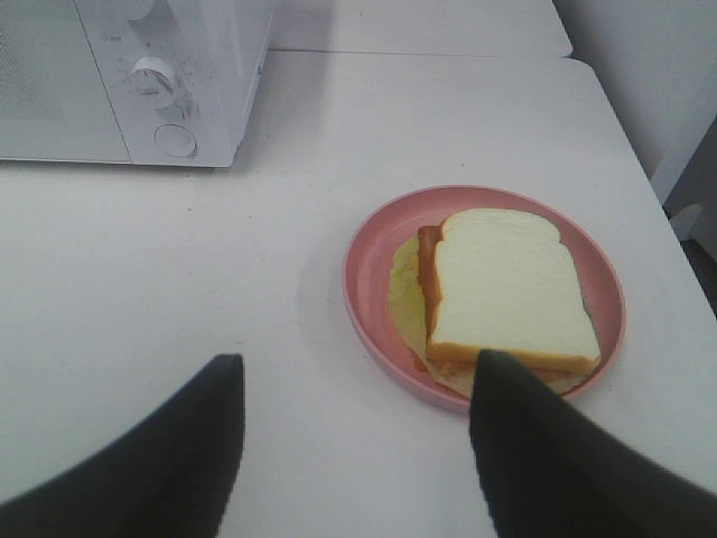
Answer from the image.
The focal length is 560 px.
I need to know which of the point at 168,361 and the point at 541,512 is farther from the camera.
the point at 168,361
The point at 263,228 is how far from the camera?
49.1 centimetres
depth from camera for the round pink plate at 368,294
42.8 centimetres
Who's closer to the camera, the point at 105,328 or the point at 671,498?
the point at 671,498
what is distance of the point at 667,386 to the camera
39.3 centimetres
